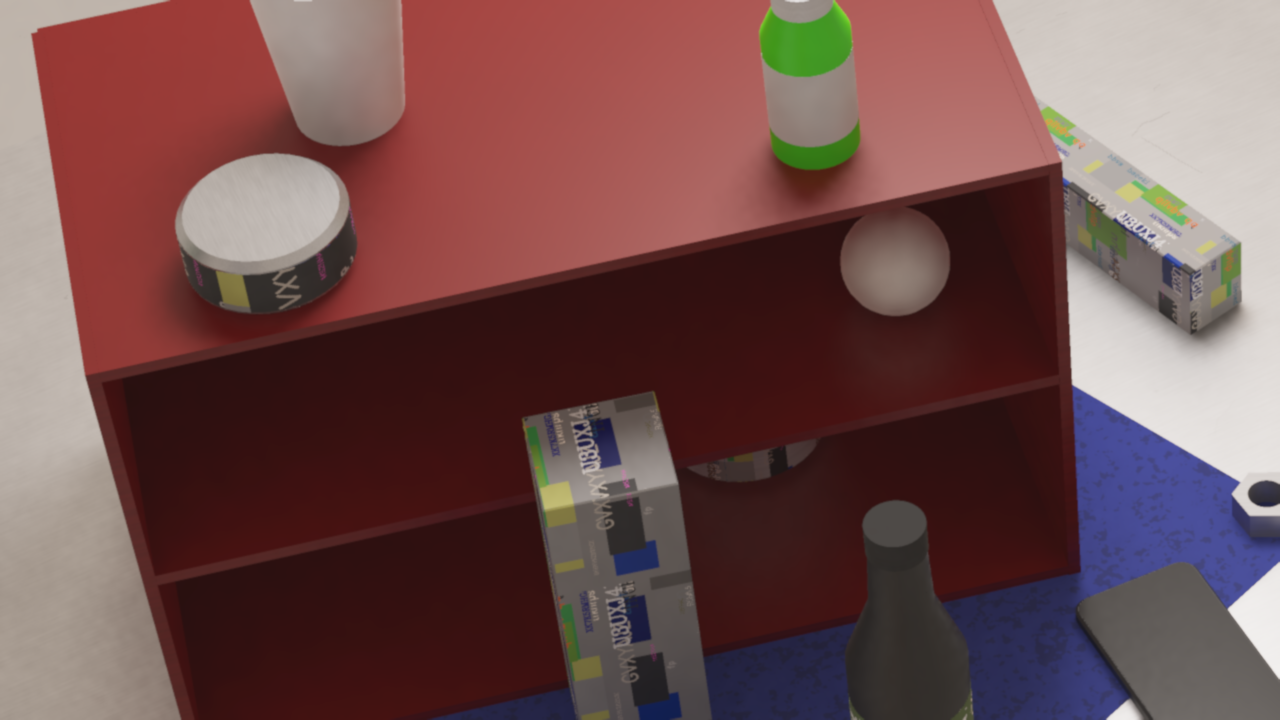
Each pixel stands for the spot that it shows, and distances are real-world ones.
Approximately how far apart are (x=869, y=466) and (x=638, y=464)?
0.291 metres

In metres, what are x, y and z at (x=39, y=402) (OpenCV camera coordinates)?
(-0.348, 0.025, 2.402)

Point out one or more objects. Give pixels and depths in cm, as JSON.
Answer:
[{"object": "bottle", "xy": [904, 629], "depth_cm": 197.3}]

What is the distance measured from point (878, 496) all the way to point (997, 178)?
30.4 centimetres

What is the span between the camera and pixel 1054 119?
241.3cm

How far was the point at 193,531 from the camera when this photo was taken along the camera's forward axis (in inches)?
82.76

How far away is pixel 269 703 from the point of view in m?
2.207

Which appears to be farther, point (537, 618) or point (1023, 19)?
point (1023, 19)

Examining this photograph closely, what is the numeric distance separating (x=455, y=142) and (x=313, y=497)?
7.75 inches

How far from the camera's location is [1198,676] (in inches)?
84.68

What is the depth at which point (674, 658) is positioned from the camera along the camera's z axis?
209.7 centimetres

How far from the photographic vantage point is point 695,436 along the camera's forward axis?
211.3 centimetres

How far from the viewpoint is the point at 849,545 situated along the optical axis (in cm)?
224.5

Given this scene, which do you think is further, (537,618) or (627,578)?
(537,618)

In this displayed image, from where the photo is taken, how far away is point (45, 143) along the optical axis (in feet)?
8.424

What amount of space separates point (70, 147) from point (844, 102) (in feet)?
1.311

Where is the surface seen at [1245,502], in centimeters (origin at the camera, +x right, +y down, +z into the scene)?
(32.5, 7.6, 222.3)

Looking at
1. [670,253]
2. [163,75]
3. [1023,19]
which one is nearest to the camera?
[670,253]
